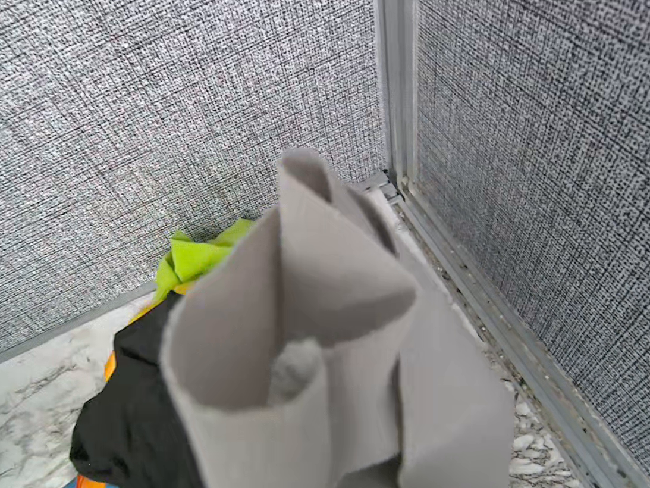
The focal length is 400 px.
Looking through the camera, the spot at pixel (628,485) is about 40.6 cm away.
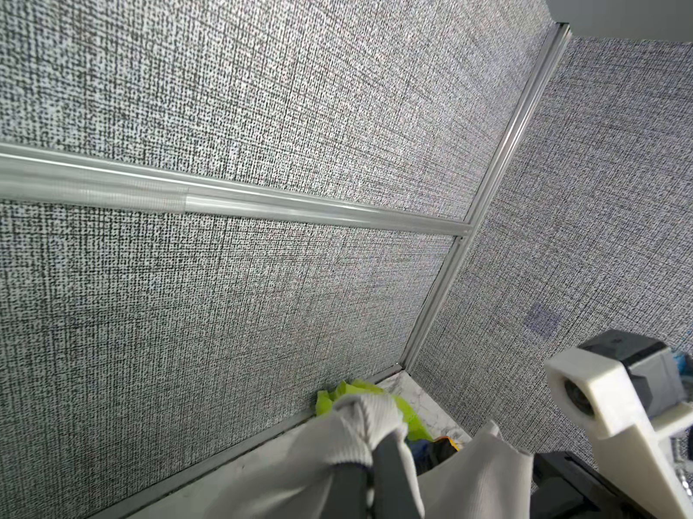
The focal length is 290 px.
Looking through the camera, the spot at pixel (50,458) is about 39.4 cm away.
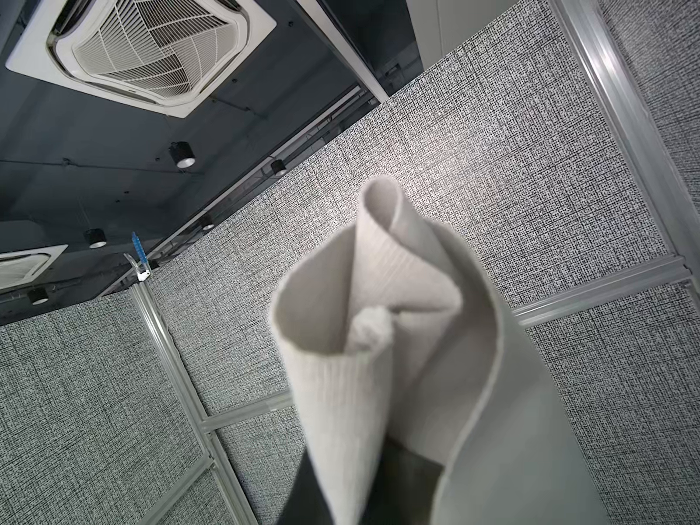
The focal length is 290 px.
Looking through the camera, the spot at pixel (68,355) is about 72.9 cm away.
